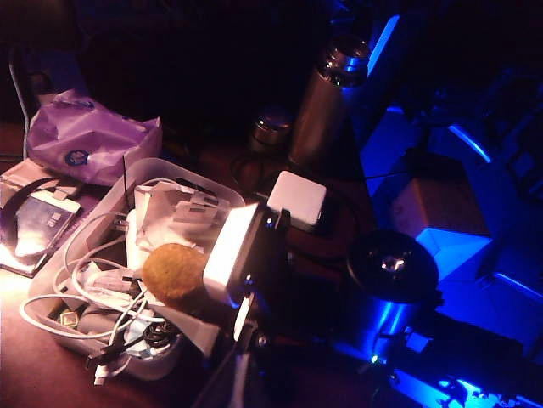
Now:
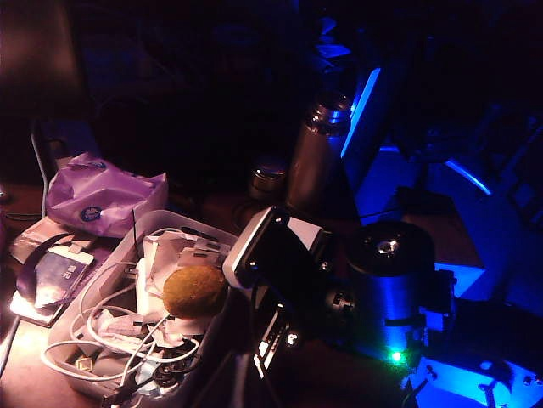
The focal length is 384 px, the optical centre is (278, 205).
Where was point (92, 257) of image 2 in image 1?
[78, 204]
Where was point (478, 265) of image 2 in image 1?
[485, 234]
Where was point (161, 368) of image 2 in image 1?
[152, 327]
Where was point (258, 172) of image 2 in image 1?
[260, 123]
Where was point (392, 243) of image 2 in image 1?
moved
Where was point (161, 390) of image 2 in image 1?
[152, 351]
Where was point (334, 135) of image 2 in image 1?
[348, 86]
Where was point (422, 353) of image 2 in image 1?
moved
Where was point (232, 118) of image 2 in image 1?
[233, 62]
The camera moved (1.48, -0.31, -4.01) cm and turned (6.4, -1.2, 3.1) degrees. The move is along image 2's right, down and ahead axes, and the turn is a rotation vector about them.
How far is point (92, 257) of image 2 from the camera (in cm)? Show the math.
Match in image 1: (78, 204)
Lens distortion: small
With the camera's turn undone = (78, 204) rotated by (-6.4, 1.2, -3.1) degrees = (88, 257)
Parallax in x = 88 - 92 = -4 px, too small to triangulate
Depth ~ 53.9 cm
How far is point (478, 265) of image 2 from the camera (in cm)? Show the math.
Match in image 1: (485, 234)
Lens distortion: small
With the camera's turn undone = (485, 234) rotated by (-6.4, 1.2, -3.1) degrees = (501, 266)
Parallax in x = 501 - 478 = 23 px
Pixels from centre = 501 - 278 = 223 px
Depth = (focal length * move right - pixels from centre * move ahead) / parallax = (384 * 1.48 - 223 * (-4.01)) / 23 = (568.32 - (-894.23)) / 23 = 1462.55 / 23 = 63.6 cm
